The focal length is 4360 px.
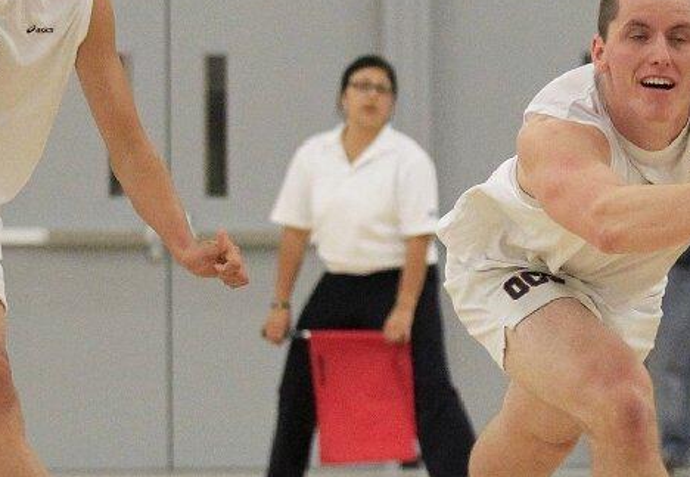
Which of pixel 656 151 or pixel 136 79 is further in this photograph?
pixel 136 79

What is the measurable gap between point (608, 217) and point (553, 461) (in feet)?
3.74

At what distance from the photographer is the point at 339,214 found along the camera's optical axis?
16.9 metres

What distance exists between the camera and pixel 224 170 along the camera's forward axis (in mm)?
22852

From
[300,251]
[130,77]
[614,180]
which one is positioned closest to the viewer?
[614,180]

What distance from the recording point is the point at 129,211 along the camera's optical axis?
2296 centimetres

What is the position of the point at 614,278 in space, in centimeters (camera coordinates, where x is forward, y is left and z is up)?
(900, -56, -8)

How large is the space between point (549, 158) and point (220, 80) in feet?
48.4

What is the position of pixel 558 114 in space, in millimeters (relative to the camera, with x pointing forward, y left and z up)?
(8397, -410, 239)

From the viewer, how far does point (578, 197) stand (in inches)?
313

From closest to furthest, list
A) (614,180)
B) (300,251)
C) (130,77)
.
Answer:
(614,180) < (300,251) < (130,77)

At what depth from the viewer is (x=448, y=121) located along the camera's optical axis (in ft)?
75.4

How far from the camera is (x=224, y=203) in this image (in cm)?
2287

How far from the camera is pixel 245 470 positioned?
22.6 metres

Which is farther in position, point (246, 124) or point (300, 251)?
point (246, 124)

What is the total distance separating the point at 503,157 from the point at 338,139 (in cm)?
545

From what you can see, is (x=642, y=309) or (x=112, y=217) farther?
(x=112, y=217)

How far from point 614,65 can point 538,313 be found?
0.55 metres

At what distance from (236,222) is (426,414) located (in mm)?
7735

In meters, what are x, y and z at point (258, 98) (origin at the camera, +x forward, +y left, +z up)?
(22.88, 0.45, 0.73)

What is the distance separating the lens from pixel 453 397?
1521cm

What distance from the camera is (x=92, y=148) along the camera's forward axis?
74.8ft

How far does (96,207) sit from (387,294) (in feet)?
20.1
